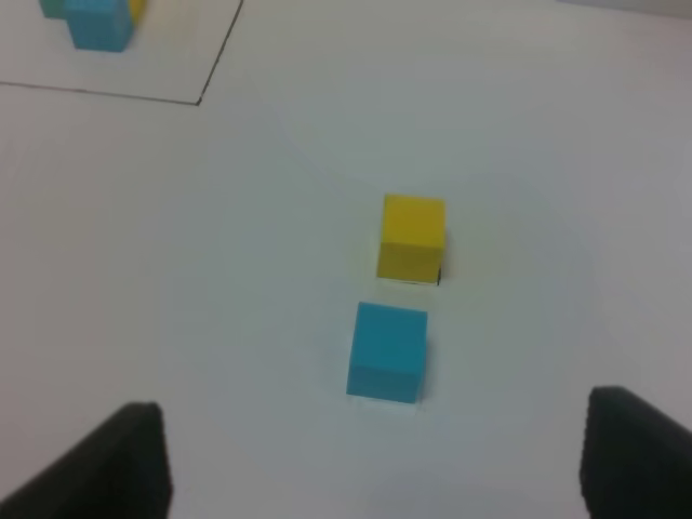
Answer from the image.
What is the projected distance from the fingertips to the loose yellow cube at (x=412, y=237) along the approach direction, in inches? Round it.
11 in ahead.

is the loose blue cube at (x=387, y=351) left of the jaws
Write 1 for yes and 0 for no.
0

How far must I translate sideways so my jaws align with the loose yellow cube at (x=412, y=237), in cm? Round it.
It comes to 5 cm to the right.

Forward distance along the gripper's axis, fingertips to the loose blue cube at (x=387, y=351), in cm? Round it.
22 cm more.

